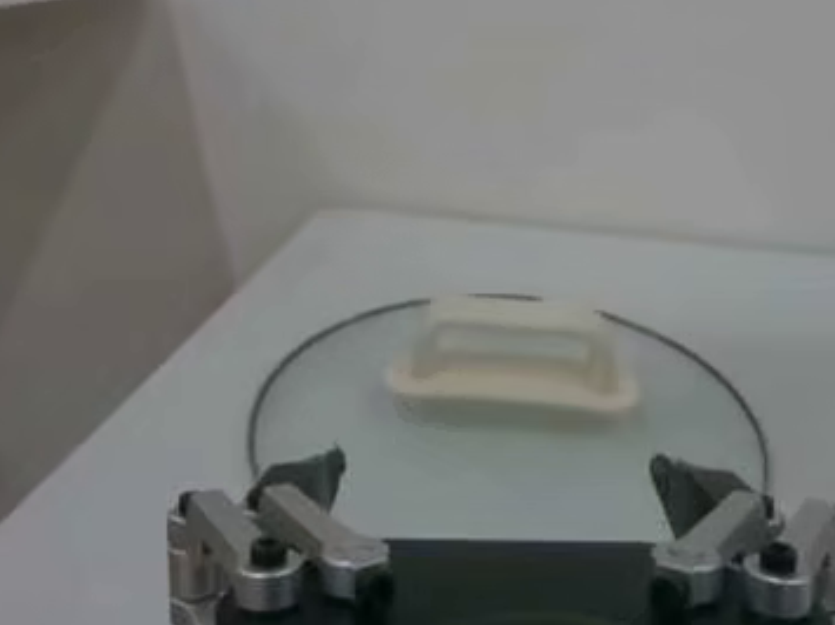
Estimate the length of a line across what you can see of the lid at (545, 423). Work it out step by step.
Real size ≈ 28.2 cm
Edge pixels: (255, 419), (756, 427)
Size in the image = √((756 − 255)² + (427 − 419)²) = 501 px
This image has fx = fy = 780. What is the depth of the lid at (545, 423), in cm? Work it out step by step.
Distance = focal length × real size ÷ size in the image = 780 × 28.2 ÷ 501 = 43.9 cm
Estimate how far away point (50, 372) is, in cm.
89.6
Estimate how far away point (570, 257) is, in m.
0.639
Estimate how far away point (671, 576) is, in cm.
14.9
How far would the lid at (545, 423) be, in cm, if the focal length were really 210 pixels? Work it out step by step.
Distance = focal length × real size ÷ size in the image = 210 × 28.2 ÷ 501 = 11.8 cm
